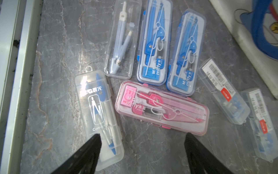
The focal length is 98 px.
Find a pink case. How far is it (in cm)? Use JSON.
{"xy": [162, 108], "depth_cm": 15.9}
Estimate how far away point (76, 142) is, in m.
0.144
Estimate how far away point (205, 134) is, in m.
0.181
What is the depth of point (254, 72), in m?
0.221
